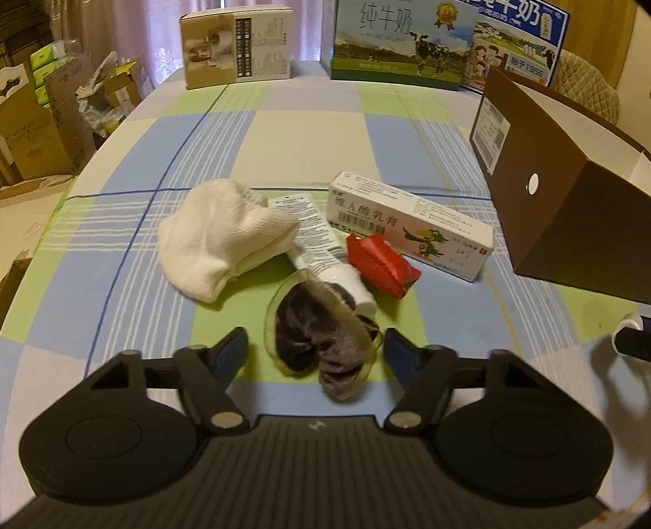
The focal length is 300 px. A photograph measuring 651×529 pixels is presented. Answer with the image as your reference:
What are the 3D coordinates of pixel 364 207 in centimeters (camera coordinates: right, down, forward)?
(2.7, -4.0, 21.2)

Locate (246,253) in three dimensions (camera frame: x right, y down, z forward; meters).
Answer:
(-0.046, -0.006, 0.173)

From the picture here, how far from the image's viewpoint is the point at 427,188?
0.281 meters

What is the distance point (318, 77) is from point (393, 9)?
18.6 centimetres

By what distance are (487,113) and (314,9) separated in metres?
1.212

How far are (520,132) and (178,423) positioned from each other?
31.1cm

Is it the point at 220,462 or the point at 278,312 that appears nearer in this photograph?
the point at 220,462

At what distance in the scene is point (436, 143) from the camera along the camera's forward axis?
34.4cm

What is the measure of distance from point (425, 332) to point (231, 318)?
122 millimetres

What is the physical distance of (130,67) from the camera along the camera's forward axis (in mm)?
645

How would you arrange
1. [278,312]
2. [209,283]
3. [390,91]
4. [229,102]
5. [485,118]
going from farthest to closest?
[390,91], [229,102], [485,118], [209,283], [278,312]

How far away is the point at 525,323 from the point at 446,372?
0.158 meters

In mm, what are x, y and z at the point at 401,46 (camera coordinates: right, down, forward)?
(135, -380, 422)

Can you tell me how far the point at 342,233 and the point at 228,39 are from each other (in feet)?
1.270

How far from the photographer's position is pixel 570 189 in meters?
0.150

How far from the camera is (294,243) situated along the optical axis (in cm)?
20.2

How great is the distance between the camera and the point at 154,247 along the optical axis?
0.211 m

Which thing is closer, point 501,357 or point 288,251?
point 501,357

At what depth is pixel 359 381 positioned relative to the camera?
0.134 metres

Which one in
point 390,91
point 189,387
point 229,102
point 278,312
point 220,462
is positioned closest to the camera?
point 220,462

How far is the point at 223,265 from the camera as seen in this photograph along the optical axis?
17.4 centimetres

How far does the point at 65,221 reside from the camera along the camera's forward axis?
0.220 m

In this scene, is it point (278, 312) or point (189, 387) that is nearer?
point (189, 387)
